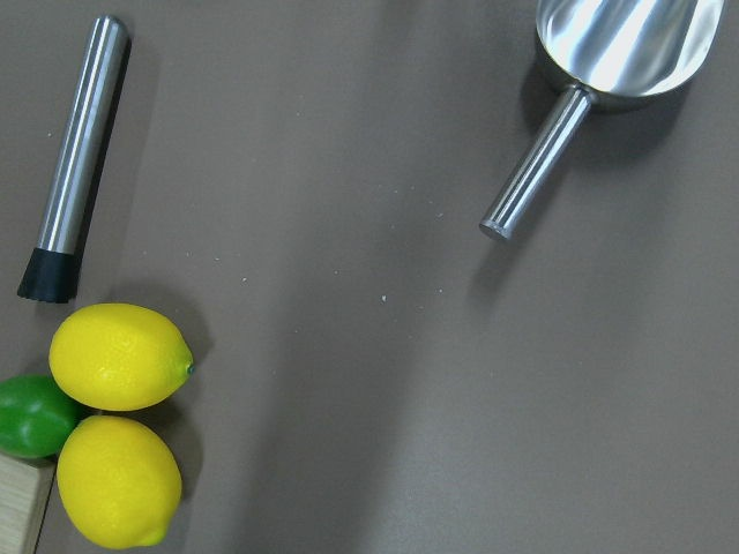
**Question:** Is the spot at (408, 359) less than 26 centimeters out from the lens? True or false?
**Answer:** false

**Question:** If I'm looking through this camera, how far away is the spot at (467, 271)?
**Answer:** approx. 34.3 centimeters

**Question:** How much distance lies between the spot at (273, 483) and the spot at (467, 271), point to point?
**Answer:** approx. 19.0 centimeters

